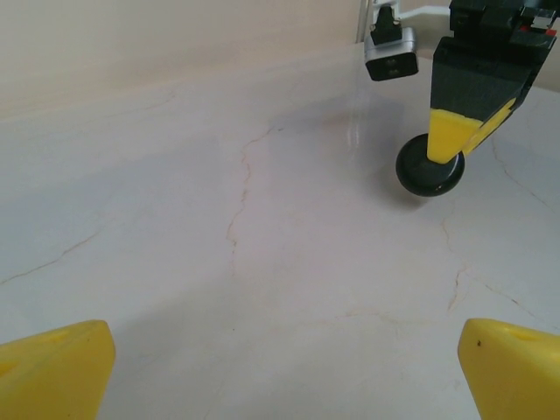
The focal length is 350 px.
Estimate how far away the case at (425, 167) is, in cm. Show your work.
Physical size: about 4.9 cm
Opposite edges: (399, 152), (456, 184)
Size in pixels = sqrt((456 - 399)^2 + (184 - 152)^2) = 65 px
Distance = focal length * physical size / size in pixels = 350 * 4.9 / 65 = 26.4 cm
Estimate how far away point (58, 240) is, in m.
0.257
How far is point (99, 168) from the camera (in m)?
0.336
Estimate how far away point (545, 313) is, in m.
0.208
